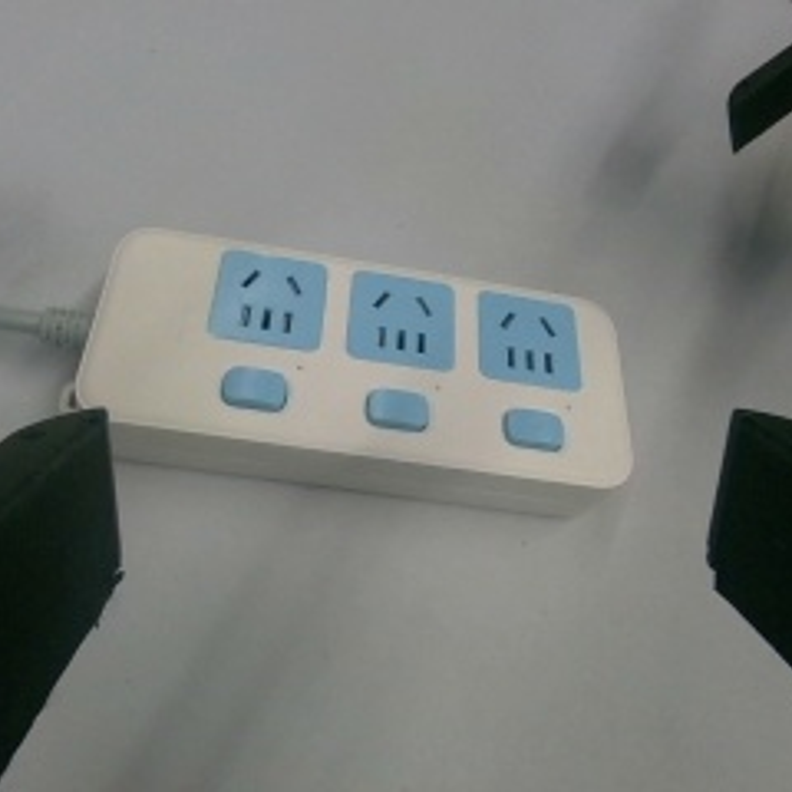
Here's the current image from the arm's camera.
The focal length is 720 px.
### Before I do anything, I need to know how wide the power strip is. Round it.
Looks like 3 inches.

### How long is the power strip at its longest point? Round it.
6 inches or so.

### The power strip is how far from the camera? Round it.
8 inches from the camera.

